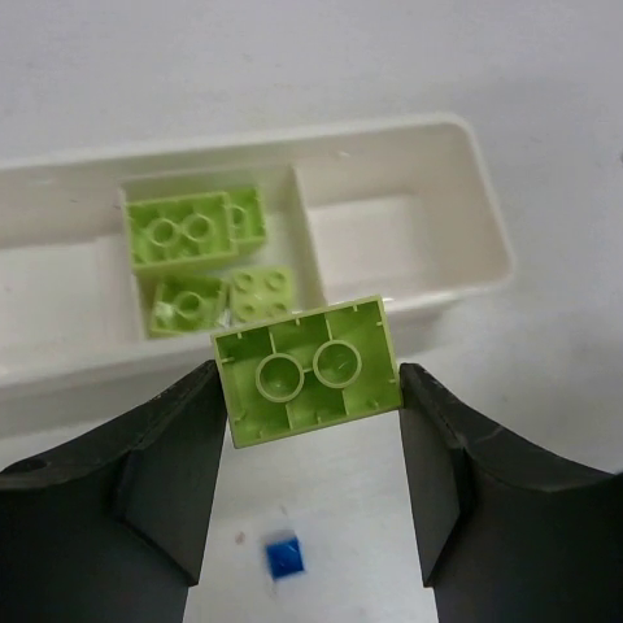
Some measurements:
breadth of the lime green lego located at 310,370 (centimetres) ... 3.1
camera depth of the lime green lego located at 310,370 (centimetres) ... 13.9
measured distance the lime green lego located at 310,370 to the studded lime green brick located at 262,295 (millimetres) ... 121
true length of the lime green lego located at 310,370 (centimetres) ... 4.7
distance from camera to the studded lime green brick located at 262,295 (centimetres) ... 25.3
